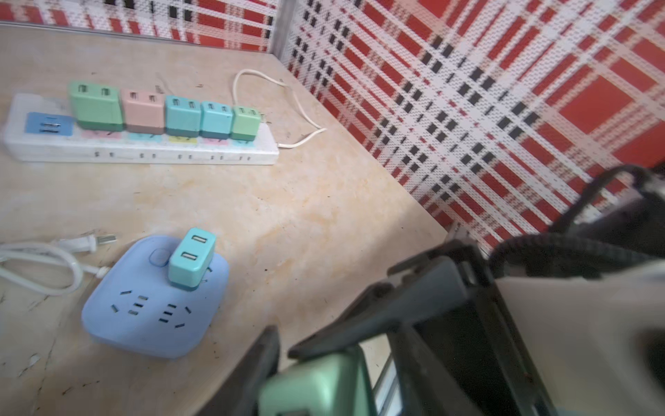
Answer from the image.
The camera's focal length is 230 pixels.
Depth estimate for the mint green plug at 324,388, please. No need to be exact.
The camera is 7 cm from the mint green plug at 324,388.
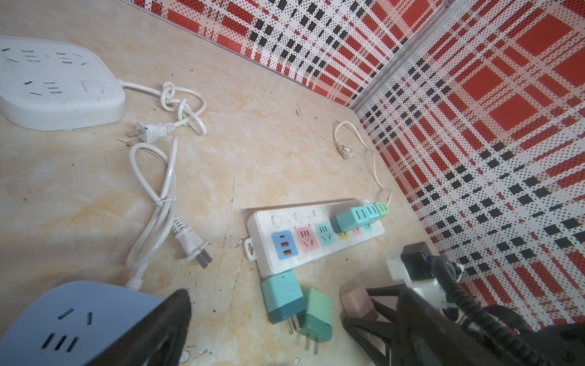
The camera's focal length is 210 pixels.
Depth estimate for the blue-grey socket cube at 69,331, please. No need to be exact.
The camera is 14 cm from the blue-grey socket cube at 69,331.
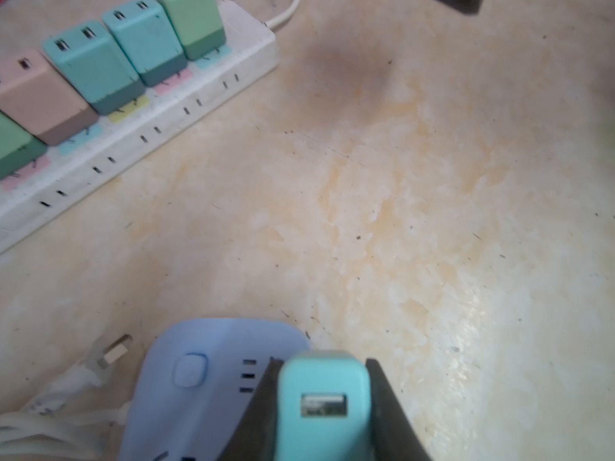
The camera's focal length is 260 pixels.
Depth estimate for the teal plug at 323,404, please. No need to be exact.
The camera is 7 cm from the teal plug at 323,404.
